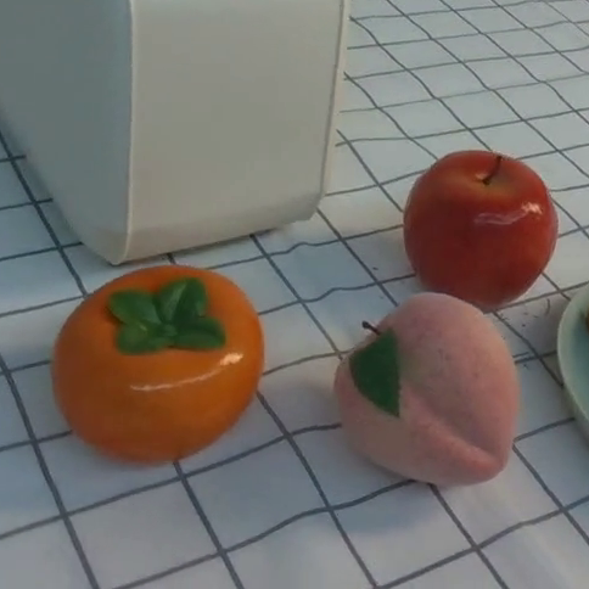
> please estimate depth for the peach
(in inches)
17.6
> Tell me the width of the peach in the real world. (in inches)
3.1
